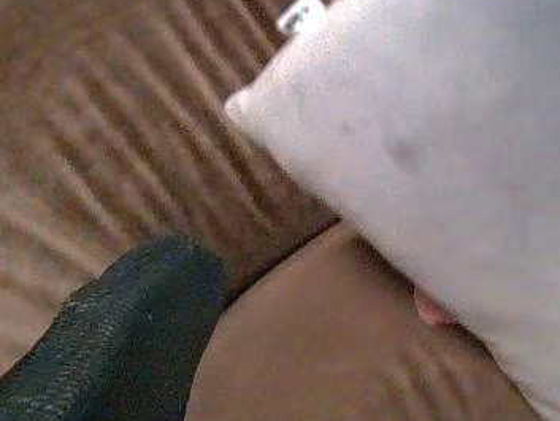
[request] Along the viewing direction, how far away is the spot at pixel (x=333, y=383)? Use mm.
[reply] 588 millimetres.
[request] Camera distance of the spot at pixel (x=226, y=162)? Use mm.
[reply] 666 millimetres.
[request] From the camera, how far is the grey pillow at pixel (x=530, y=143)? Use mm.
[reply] 327 millimetres.
